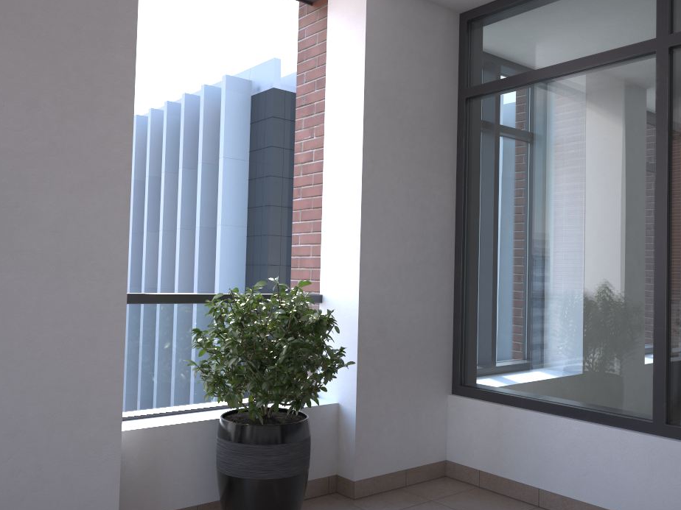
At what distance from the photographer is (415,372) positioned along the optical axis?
3.86m

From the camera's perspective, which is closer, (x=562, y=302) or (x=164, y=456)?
(x=164, y=456)

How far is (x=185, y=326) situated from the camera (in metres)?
3.30

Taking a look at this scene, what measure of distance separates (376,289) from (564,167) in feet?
4.02

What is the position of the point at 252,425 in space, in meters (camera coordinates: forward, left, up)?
(2.87, 0.39, -0.75)

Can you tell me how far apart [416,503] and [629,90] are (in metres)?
2.42

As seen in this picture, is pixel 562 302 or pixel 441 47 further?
pixel 441 47

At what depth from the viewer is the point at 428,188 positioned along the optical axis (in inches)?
155

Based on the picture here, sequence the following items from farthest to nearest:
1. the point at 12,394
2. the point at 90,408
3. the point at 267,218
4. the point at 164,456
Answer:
1. the point at 267,218
2. the point at 164,456
3. the point at 90,408
4. the point at 12,394

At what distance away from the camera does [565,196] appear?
3.54 metres

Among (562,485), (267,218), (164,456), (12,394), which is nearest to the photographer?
(12,394)

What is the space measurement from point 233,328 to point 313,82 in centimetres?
183

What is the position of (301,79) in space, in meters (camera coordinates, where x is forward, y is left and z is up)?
(4.10, 0.25, 1.11)

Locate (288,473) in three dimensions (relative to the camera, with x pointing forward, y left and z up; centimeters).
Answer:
(289, 23, -97)

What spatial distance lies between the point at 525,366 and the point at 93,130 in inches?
101

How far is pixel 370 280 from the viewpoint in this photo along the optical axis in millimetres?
3640

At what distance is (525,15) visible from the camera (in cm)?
379

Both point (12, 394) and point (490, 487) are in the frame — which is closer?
point (12, 394)

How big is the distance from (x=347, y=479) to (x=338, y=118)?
2.04 m

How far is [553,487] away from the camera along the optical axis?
136 inches

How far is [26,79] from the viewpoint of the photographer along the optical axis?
8.26 ft

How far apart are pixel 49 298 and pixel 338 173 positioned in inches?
69.9

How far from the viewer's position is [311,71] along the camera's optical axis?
402cm
